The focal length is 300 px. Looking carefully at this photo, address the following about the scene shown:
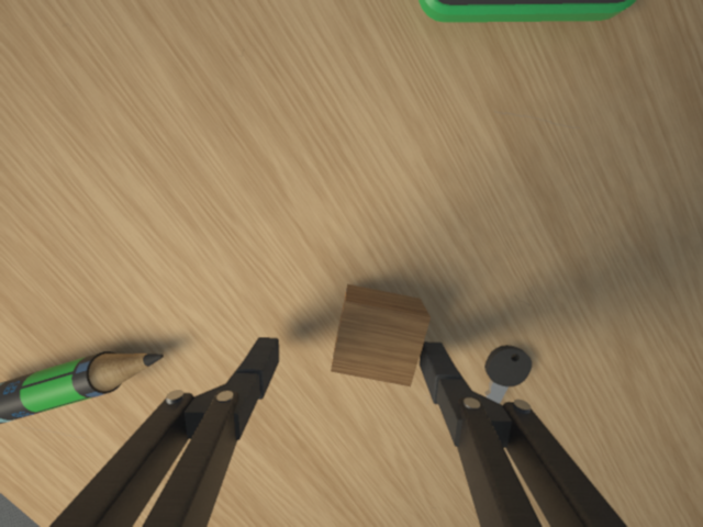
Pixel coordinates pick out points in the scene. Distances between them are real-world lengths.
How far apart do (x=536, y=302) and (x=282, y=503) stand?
17.1 centimetres

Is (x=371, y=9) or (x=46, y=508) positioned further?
(x=46, y=508)

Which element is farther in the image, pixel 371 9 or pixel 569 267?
pixel 569 267

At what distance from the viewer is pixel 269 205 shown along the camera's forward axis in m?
0.126

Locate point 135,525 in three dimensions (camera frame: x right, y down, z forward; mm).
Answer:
(-125, 152, 174)

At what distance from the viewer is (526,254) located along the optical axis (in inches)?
5.06

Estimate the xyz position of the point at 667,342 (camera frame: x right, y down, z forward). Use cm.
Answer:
(14.4, 3.6, 13.7)

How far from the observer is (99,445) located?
0.160 meters

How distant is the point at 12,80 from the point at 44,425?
16.4 centimetres

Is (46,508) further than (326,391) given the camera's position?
Yes

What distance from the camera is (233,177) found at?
4.87 inches

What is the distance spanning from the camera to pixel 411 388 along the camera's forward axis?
5.77 inches

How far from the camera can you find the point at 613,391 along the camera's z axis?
144 millimetres

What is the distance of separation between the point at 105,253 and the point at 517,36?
0.615 ft

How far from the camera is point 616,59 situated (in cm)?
11.0

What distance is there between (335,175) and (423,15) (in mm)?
64

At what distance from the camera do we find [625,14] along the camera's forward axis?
106 millimetres
